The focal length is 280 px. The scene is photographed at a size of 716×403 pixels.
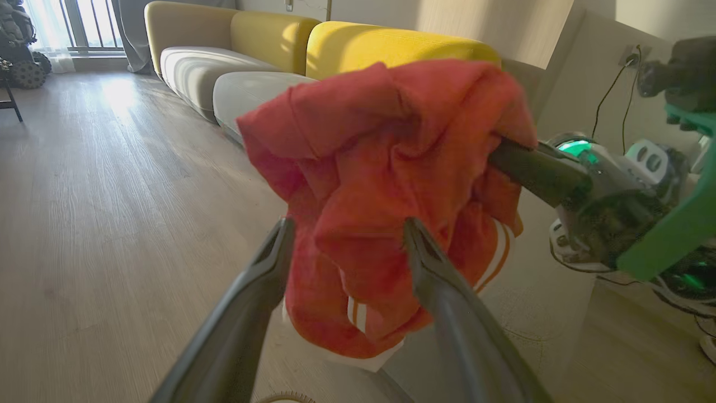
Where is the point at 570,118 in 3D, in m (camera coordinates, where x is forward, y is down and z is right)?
(1.297, -0.364, 1.039)

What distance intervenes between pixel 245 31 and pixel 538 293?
2.690 meters

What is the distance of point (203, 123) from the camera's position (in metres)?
1.723

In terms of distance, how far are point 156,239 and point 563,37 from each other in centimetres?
166.6

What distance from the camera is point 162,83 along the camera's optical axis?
2.478 meters

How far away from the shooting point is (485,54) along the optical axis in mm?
1076

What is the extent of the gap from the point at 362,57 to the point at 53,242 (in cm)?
141.2

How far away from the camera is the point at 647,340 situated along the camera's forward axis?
774mm

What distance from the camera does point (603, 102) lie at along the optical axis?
46.72 inches

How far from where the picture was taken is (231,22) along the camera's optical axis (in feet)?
8.022

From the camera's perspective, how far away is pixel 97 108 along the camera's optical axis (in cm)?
174.7

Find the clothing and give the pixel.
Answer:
(381, 167)

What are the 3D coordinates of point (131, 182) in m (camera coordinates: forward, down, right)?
(1.086, -0.045, -0.906)

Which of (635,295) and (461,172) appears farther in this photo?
(635,295)

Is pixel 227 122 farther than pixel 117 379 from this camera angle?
Yes

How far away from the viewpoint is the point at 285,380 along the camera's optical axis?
55.4cm

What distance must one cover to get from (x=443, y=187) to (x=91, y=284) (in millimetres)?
935

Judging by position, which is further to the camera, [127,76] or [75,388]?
[127,76]
